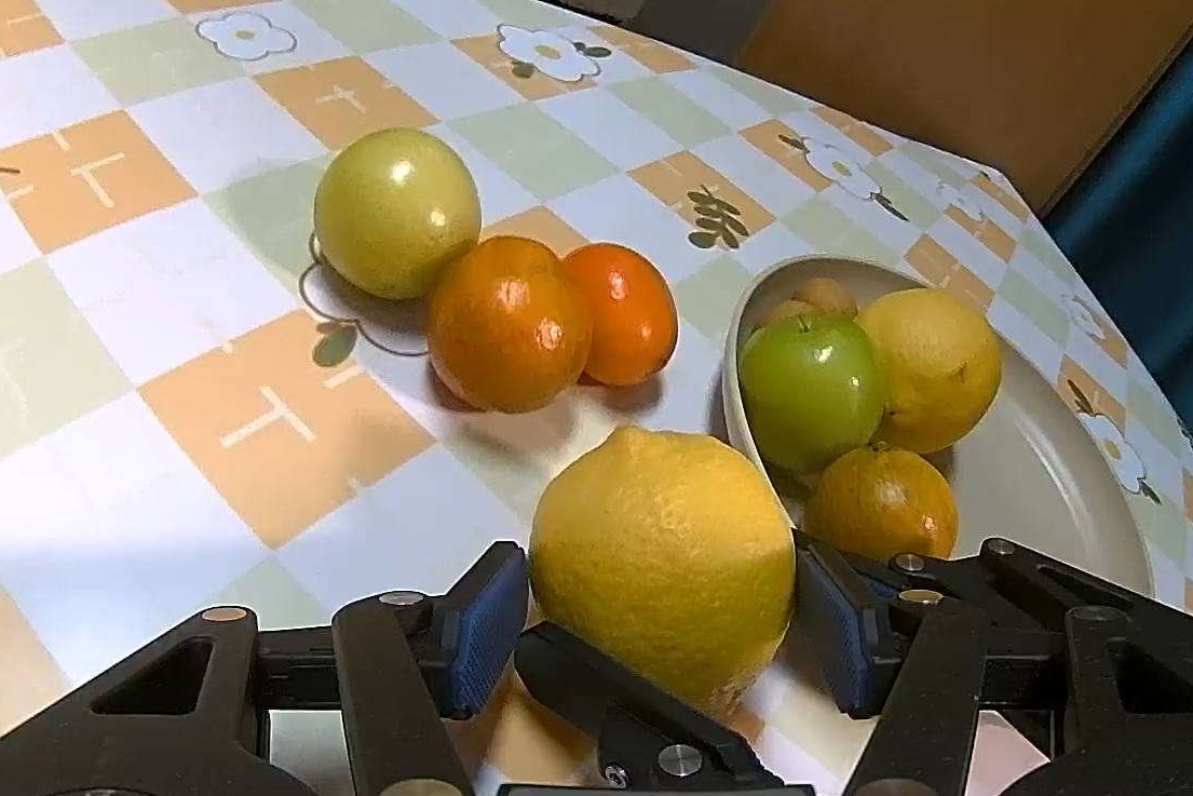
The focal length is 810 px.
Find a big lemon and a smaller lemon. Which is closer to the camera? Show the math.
Big lemon: pixel (664, 568), depth ≈ 14.2 cm
Smaller lemon: pixel (932, 368), depth ≈ 24.6 cm
Depths: 14.2 < 24.6
Answer: big lemon
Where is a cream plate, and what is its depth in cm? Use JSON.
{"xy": [1078, 496], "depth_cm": 31.0}
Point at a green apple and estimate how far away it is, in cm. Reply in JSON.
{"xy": [813, 390], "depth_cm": 22.0}
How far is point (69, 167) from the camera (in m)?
0.196
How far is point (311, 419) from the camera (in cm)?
19.1
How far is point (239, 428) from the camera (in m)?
0.178
